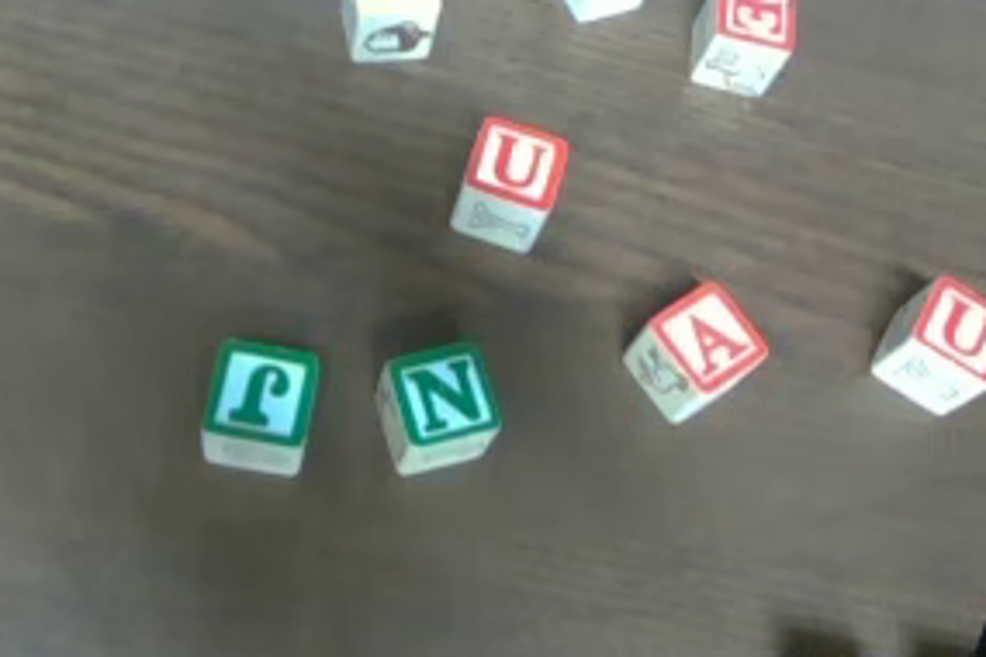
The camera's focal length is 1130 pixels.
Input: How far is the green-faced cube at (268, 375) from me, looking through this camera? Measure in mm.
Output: 333mm
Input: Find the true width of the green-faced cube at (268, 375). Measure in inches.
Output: 1.2in
